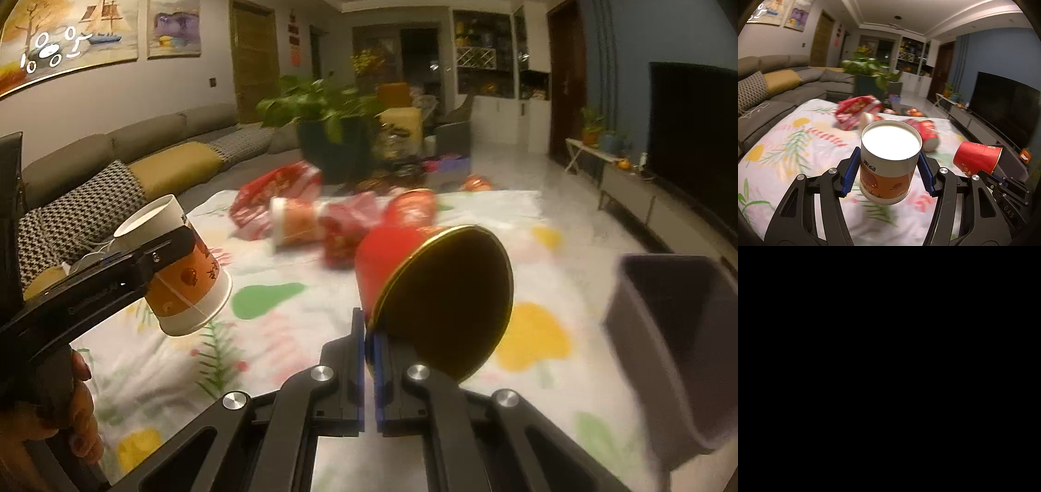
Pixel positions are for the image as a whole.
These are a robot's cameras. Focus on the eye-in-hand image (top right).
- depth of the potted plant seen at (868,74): 0.50 metres
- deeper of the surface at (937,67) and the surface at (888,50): the surface at (888,50)
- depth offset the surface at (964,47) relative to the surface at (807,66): 0.43 metres
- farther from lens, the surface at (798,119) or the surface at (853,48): the surface at (853,48)
